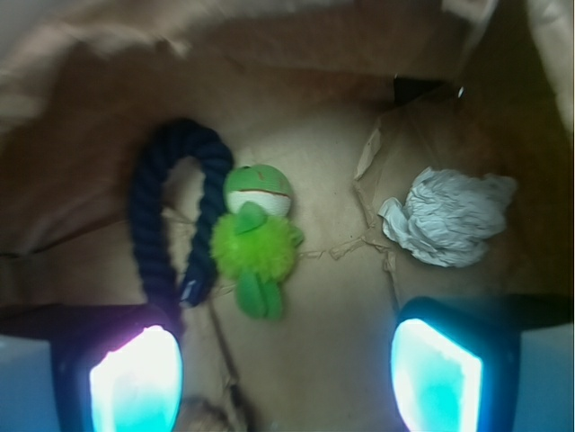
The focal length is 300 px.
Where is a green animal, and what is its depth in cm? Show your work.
Position in the image: (256, 240)
Edge pixels: (240, 308), (274, 167)
Size in the image = √((274 - 240)² + (308 - 167)²) = 145 px
True size ≈ 7.1 cm
Depth = focal length · true size / size in the image = 300 · 7.1 / 145 = 14.7 cm
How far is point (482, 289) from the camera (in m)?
0.153
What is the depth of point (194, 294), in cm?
15.0
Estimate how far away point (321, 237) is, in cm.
16.6
